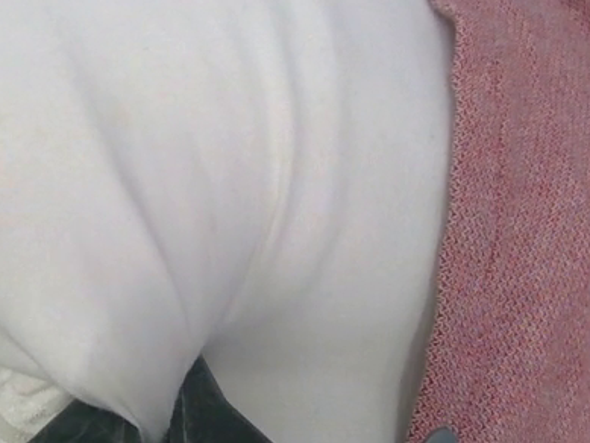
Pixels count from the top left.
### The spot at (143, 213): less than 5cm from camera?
No.

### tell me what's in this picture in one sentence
a close-up of smooth white fabric bunched up at a dark gripper near the bottom, with a pinkish-red textured cloth on the right and a bit of cream textured material in the lower left corner.

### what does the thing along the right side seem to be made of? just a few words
knitted or woven fabric

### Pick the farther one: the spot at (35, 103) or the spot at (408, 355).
The spot at (408, 355).

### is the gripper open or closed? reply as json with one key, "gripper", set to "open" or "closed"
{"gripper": "closed"}

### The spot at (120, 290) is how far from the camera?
10.6cm.

